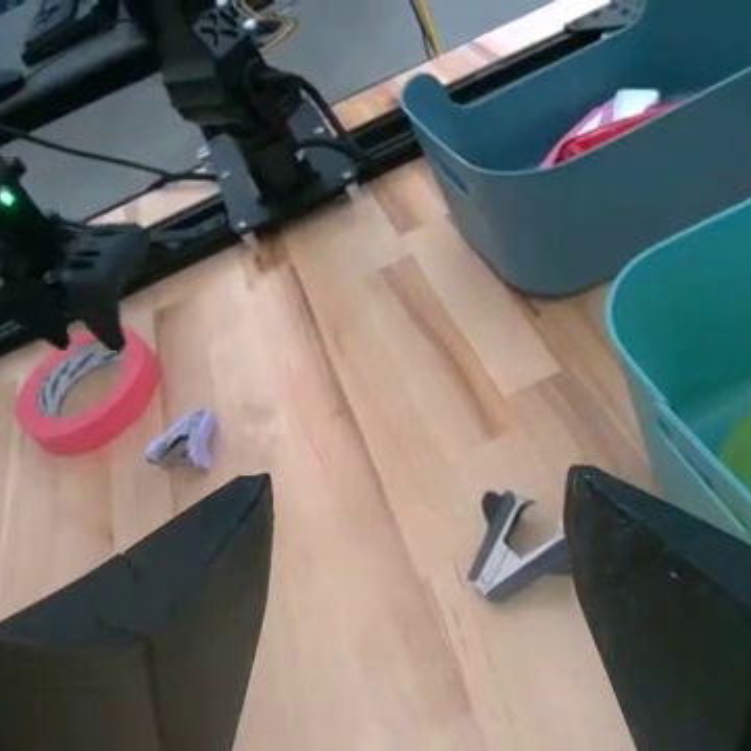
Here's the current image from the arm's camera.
**Question:** Measure the sideways offset of the purple staple remover near (180,447) from the jaws. A rough figure will do.
**Answer:** Left 14 centimetres.

